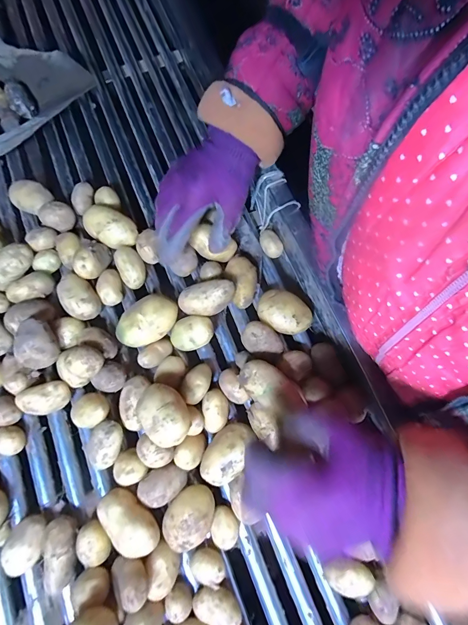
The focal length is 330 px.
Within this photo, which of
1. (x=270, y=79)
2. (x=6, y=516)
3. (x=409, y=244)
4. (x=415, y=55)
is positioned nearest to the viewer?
(x=415, y=55)

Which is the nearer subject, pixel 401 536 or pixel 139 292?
pixel 401 536

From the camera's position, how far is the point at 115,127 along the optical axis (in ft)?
1.69

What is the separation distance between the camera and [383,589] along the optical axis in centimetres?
32.3

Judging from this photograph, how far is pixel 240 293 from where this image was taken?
1.317ft

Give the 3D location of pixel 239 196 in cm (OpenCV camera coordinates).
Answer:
(0.7, -12.5, 35.6)

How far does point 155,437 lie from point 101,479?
0.364ft

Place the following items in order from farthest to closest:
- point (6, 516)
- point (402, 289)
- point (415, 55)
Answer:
point (6, 516)
point (402, 289)
point (415, 55)

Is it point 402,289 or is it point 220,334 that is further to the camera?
point 220,334

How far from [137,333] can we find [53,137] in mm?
346

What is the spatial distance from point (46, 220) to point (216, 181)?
0.24m

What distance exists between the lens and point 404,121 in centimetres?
14.2

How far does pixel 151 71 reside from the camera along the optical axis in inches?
21.88

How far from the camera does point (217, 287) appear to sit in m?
0.38

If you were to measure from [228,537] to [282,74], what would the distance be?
18.33 inches

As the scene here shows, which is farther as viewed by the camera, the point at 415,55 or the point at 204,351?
the point at 204,351

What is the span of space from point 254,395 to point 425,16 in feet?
1.02

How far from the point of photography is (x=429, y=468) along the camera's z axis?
208mm

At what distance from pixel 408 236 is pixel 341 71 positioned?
9.8cm

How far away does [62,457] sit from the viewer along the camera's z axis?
383mm

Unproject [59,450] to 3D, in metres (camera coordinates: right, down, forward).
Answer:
(-0.195, 0.154, 0.385)

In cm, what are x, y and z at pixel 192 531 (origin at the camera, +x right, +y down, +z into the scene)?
(-4.0, 21.2, 33.0)

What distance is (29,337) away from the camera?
36.2cm
